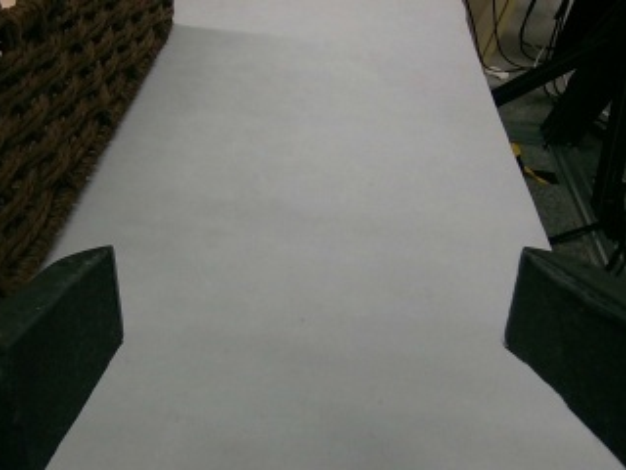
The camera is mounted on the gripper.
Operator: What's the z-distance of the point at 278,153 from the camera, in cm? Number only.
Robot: 22.0
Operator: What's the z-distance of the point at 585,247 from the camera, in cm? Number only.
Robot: 109.5
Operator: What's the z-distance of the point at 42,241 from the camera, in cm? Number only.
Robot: 15.9
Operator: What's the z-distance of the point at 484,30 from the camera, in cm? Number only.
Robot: 145.6
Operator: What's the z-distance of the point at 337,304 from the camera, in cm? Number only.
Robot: 16.7
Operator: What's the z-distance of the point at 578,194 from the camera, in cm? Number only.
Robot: 118.3
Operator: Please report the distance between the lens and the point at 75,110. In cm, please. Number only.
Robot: 17.8
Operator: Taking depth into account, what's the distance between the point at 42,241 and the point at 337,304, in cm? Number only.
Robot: 11.9
